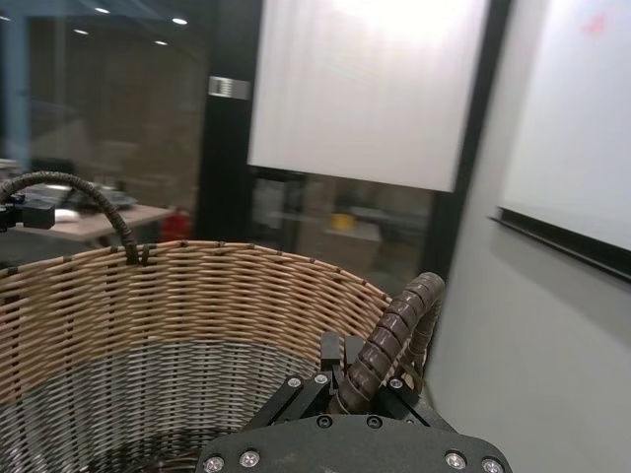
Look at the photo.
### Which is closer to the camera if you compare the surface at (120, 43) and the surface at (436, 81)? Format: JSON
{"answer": "surface at (436, 81)"}

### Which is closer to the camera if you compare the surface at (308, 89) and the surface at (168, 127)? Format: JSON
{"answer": "surface at (308, 89)"}

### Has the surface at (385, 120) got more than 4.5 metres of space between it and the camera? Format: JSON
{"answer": false}

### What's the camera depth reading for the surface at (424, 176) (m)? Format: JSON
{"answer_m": 1.77}

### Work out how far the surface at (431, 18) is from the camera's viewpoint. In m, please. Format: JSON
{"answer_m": 1.66}

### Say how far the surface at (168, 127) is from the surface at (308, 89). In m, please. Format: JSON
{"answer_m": 1.79}

